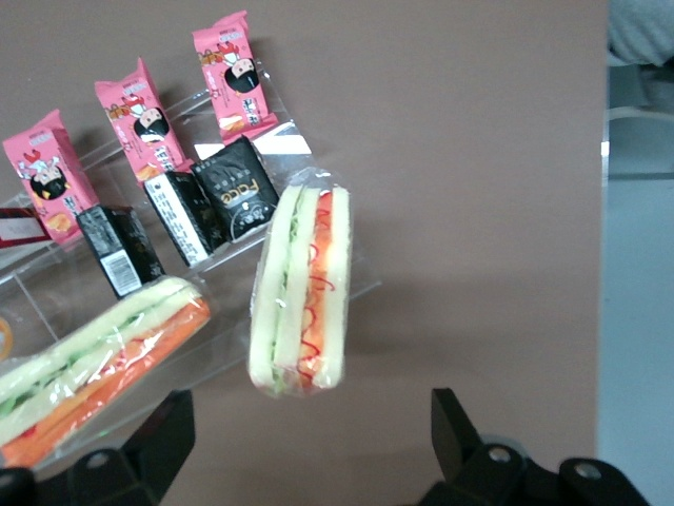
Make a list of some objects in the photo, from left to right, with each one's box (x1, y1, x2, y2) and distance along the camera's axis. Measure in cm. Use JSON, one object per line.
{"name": "clear plastic tray", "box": [0, 61, 379, 469], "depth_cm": 44.8}
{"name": "wrapped sandwich", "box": [0, 277, 210, 467], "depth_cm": 22.7}
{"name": "pink snack package", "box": [3, 110, 99, 244], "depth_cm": 37.8}
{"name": "black snack package", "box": [77, 205, 164, 298], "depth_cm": 31.0}
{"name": "pink snack package", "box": [95, 58, 185, 188], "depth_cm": 37.6}
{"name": "black snack package", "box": [144, 172, 225, 267], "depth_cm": 31.1}
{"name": "black snack package", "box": [192, 136, 279, 242], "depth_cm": 33.1}
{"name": "pink snack package", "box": [193, 11, 277, 143], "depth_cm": 37.3}
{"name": "wrapped sandwich", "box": [249, 186, 352, 395], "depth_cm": 23.3}

